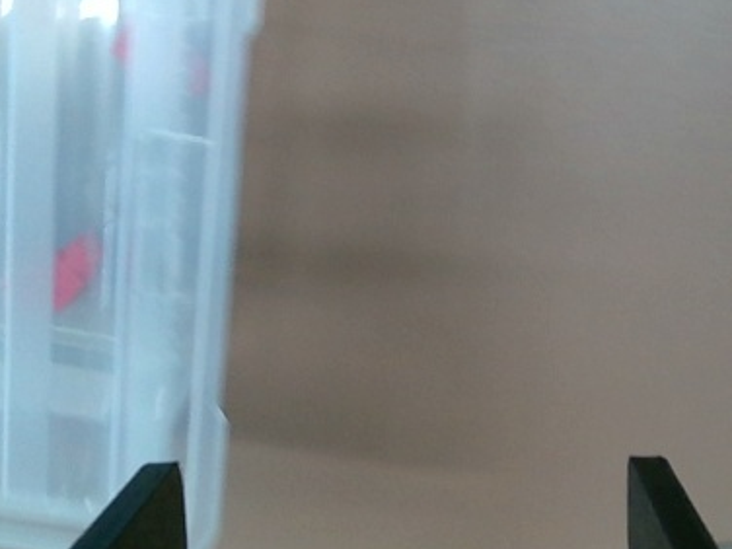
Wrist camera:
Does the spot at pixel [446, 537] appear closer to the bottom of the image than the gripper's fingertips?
yes
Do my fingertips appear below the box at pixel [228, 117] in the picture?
yes
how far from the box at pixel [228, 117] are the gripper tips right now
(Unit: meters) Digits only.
0.230
